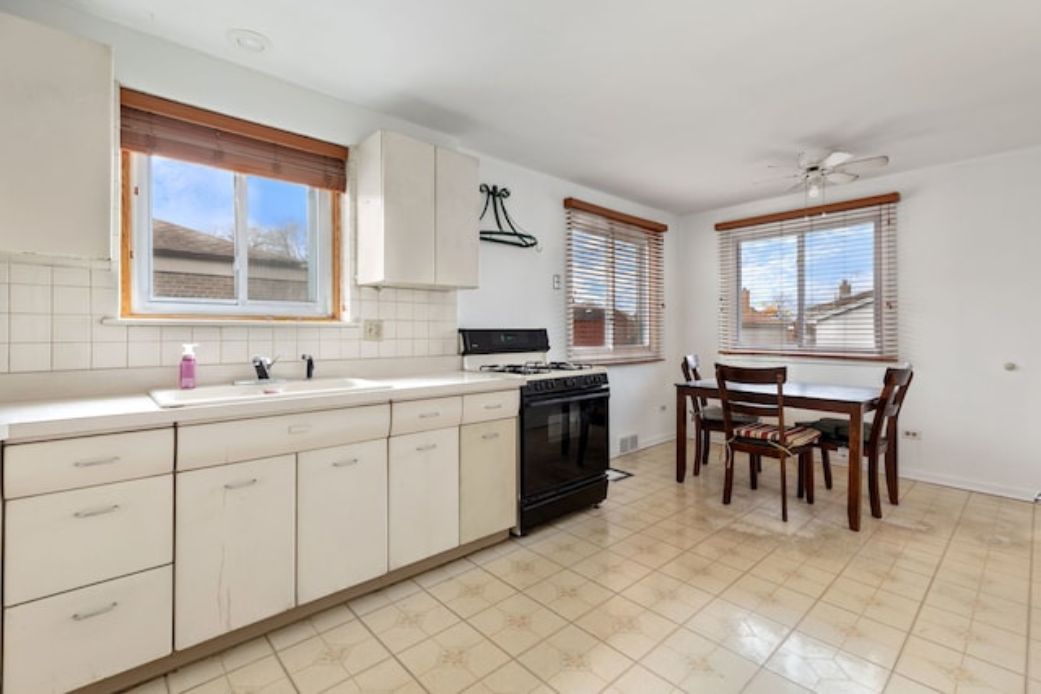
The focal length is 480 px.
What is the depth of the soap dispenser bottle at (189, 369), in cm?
202.3
